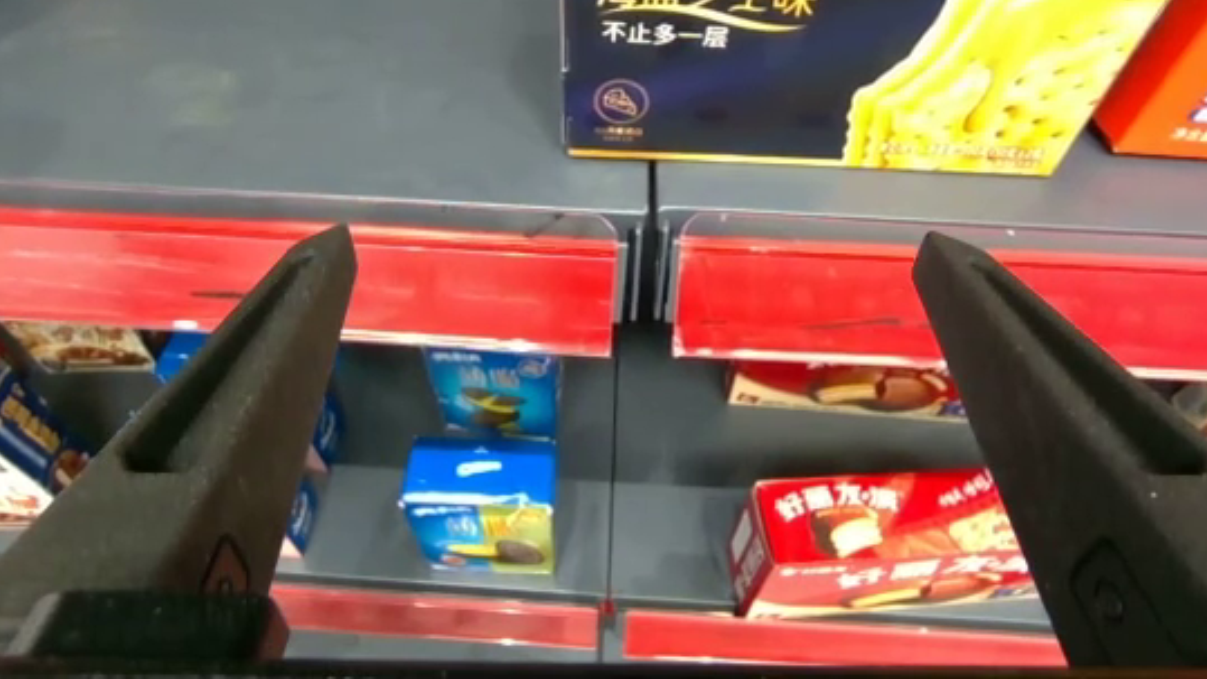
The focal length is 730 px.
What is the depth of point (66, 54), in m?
0.285
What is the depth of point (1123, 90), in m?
0.240
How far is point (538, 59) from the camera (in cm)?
28.3
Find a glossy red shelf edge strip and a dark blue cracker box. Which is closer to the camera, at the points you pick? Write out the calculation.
Glossy red shelf edge strip: at (668, 635), depth ≈ 55.1 cm
Dark blue cracker box: at (480, 487), depth ≈ 48.5 cm
Compare the depths: 48.5 < 55.1
Answer: dark blue cracker box
